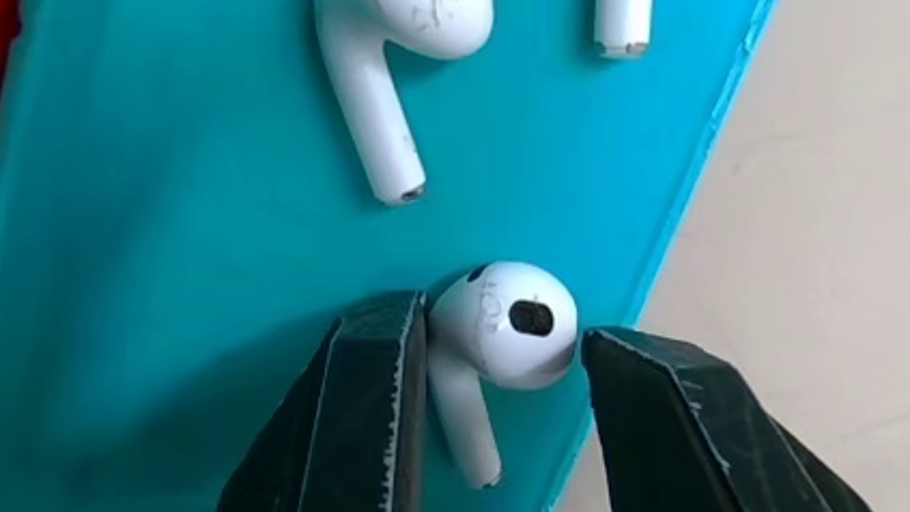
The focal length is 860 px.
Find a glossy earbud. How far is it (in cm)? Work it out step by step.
Location: (500, 328)
Edges: (442, 428), (544, 269)
Apparent size = √((544 - 442)² + (428 - 269)²) = 189 px
Actual size ≈ 2.2 cm
Depth = focal length · actual size / apparent size = 860 · 2.2 / 189 = 10.0 cm
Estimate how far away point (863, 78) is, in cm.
10.9
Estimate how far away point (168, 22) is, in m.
0.084
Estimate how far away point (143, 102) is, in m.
0.086
